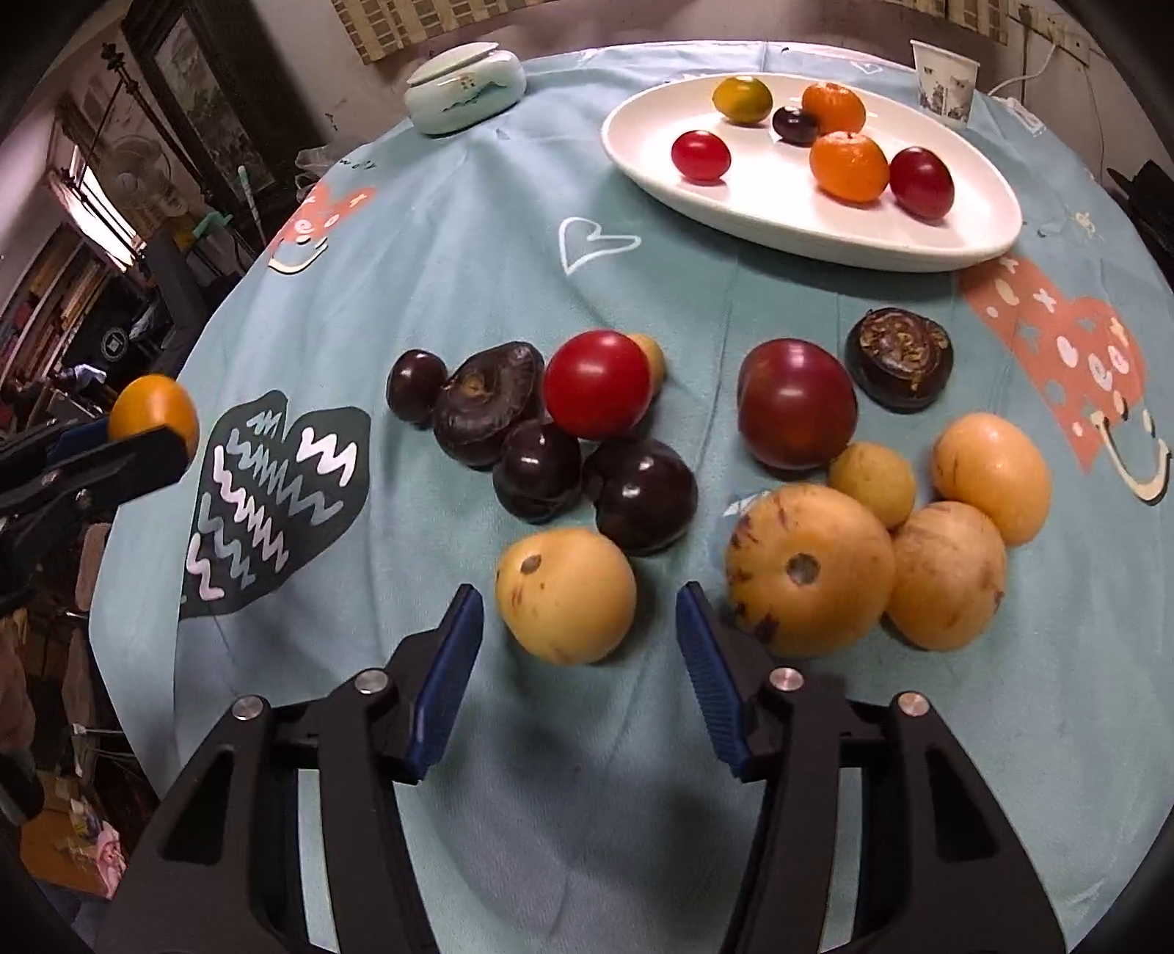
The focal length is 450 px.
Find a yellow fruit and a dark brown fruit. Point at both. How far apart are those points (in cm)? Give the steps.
Yellow fruit: at (564, 588), depth ≈ 10.4 cm
Dark brown fruit: at (899, 356), depth ≈ 11.9 cm
Difference in the image plane ≈ 12.8 cm
Depth difference = 11.9 − 10.4 = 1.5 cm
Straight-line distance = √(difference in the image plane² + depth difference²) = √(12.8² + 1.5²) = 12.9 cm
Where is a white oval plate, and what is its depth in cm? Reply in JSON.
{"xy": [768, 200], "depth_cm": 18.5}
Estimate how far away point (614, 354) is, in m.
0.12
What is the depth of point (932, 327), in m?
0.12
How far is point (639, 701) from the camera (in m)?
0.12
